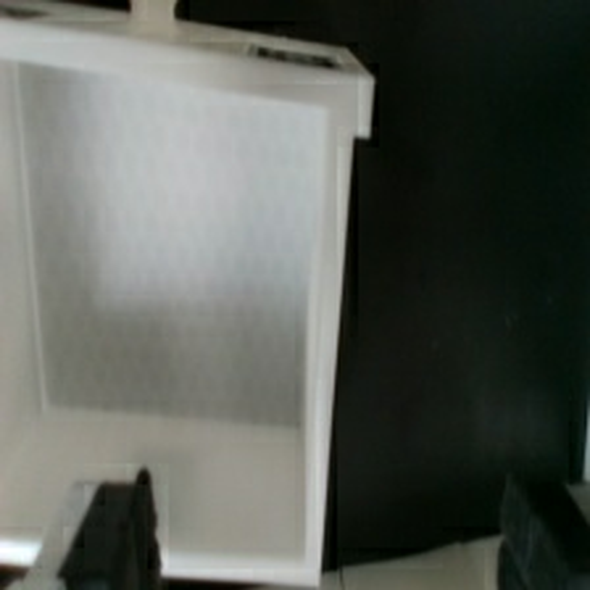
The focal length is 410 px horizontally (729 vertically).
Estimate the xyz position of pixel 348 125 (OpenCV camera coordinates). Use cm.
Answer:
(1.2, -2.2, 9.8)

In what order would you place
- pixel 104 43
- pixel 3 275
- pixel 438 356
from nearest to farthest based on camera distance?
pixel 104 43 → pixel 3 275 → pixel 438 356

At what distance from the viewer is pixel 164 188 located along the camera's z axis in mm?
141

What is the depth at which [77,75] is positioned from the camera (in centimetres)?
13.3

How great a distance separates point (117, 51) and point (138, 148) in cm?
4.8

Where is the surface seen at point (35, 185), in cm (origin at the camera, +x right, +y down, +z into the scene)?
(-8.8, -2.0, 13.9)

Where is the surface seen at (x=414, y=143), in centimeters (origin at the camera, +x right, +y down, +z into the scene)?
(4.0, -2.9, 14.4)

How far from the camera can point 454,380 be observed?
0.16 meters

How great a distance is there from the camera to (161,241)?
0.475 ft

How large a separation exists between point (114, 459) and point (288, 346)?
65mm

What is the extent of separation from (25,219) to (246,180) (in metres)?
0.07

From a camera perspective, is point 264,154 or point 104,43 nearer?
point 104,43

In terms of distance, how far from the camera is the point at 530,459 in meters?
0.17

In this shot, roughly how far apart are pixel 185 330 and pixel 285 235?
1.65 inches

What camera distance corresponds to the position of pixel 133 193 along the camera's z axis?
0.14 metres

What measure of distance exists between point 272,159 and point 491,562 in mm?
128

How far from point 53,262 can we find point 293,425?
9.2 centimetres

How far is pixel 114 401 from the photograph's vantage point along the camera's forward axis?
15.7 cm

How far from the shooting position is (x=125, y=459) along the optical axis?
0.476 ft

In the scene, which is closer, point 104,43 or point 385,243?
point 104,43

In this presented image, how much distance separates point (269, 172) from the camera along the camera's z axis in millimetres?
142

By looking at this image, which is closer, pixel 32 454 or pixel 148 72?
pixel 148 72

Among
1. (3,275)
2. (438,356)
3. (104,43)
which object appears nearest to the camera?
(104,43)
